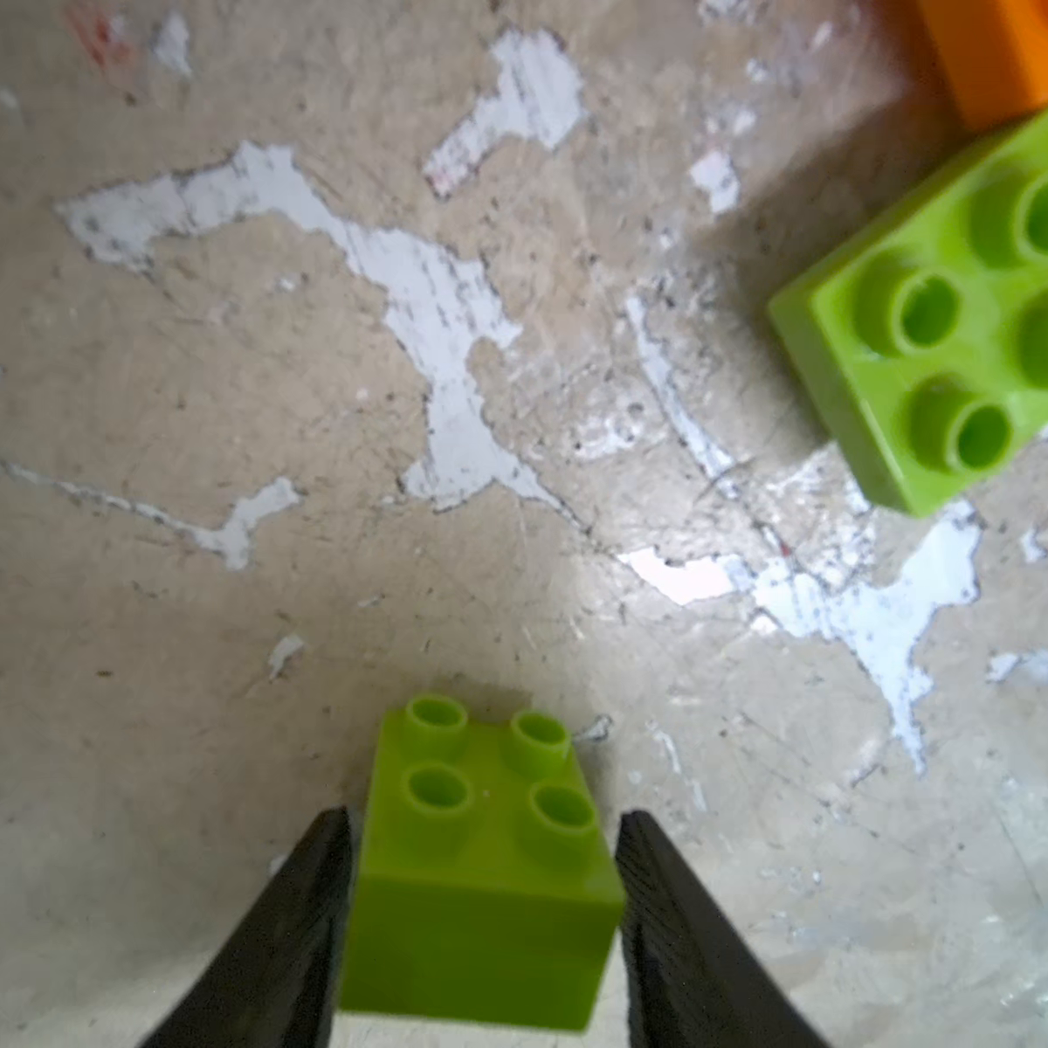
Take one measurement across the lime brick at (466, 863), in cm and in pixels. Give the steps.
True size ≈ 3.1 cm
Endpoints: (361, 847), (621, 887)
Apparent size = √((621 - 361)² + (887 - 847)²) = 263 px
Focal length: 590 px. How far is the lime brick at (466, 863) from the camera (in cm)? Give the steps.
Distance from the camera = focal length · true size / apparent size = 590 · 3.1 / 263 = 7.0 cm
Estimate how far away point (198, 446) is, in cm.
8.3
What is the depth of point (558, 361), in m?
0.085
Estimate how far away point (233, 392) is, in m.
0.082
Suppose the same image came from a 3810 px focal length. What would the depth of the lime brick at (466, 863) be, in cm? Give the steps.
Distance from the camera = focal length · true size / apparent size = 3810 · 3.1 / 263 = 44.9 cm
